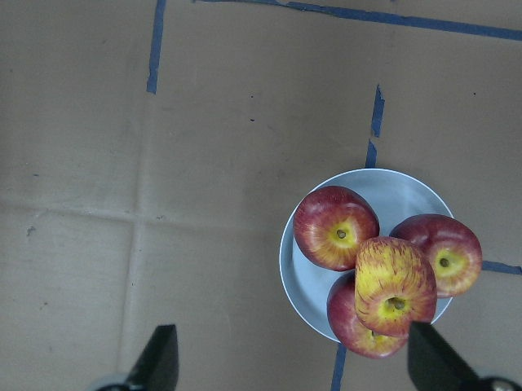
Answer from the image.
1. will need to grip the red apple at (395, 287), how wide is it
Probably around 58 mm.
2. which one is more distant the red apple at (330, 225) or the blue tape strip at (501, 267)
Farther: the blue tape strip
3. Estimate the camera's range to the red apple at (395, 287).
It's about 271 mm away.
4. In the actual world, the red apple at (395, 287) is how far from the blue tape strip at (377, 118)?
Estimated: 187 mm.
